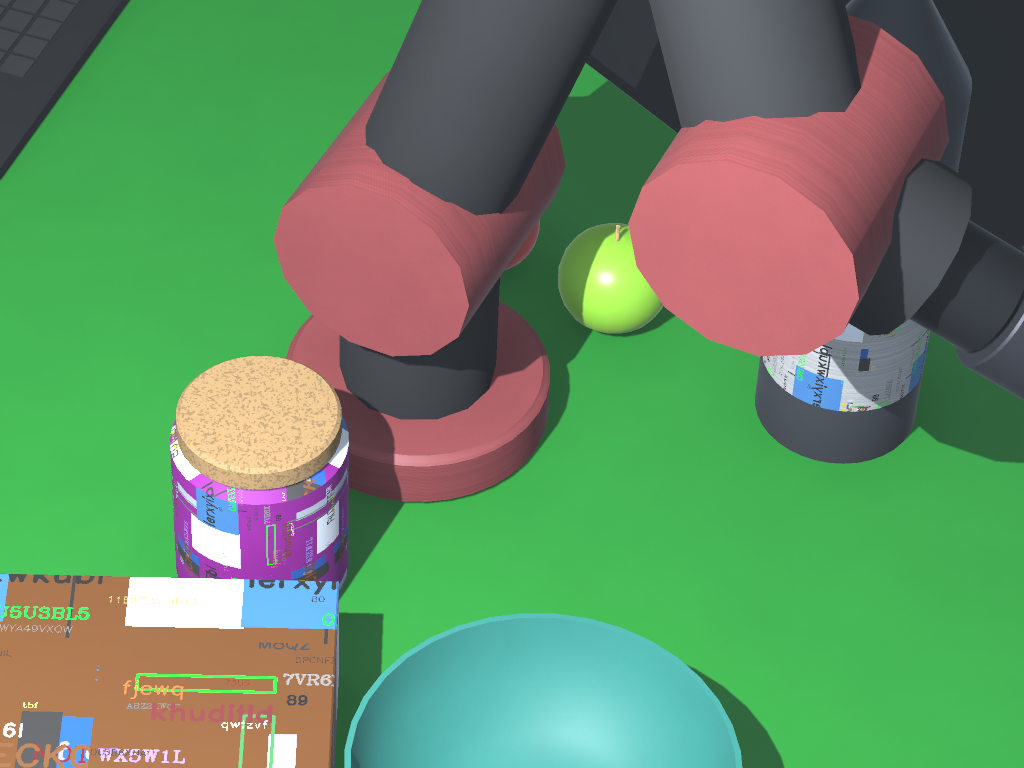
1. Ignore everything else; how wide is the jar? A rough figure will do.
0.1 meters
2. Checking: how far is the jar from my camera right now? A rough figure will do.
1.6 meters
